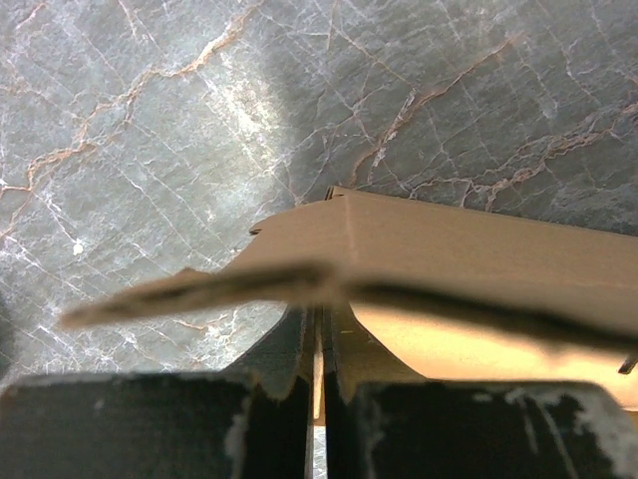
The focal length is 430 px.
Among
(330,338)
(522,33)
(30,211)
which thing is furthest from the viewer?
(30,211)

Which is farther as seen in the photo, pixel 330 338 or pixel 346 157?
pixel 346 157

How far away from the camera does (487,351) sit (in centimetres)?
16.9

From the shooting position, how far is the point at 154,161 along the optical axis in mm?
142

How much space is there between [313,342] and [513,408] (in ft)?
0.217

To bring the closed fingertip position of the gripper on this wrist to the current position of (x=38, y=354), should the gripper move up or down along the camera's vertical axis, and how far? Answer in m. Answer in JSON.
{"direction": "down", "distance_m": 0.030}

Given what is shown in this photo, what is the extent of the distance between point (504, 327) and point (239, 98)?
0.127m

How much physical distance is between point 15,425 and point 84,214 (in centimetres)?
13.7

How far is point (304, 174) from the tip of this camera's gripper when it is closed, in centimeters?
4.1

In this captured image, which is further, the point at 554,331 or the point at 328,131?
the point at 554,331

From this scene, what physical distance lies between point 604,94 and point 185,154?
0.130 meters

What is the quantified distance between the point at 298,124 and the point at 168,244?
0.213 feet

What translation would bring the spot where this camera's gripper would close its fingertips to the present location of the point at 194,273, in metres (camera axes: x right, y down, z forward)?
(-0.047, -0.006, 0.012)

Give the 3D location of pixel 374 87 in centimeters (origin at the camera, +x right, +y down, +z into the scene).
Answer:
(1.6, -4.5, 12.8)

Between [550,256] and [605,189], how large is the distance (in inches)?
1.09

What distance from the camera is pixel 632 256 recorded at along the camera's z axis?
0.143 m

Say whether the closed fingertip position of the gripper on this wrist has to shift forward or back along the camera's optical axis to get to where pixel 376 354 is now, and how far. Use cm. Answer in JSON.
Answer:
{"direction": "back", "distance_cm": 6.2}

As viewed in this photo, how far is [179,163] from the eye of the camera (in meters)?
0.142

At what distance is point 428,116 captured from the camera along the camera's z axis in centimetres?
13.1

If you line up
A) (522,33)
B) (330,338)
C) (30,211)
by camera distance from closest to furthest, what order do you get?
(330,338) → (522,33) → (30,211)

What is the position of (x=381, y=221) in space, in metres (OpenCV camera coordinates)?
(0.021, -0.006, 0.142)

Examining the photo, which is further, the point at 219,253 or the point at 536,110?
the point at 219,253

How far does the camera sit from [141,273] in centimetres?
16.3

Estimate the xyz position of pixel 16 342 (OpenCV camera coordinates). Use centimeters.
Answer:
(-12.7, 4.3, 18.2)

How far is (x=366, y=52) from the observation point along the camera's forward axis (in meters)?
0.124

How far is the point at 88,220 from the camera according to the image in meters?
0.153

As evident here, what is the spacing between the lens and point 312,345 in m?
0.093
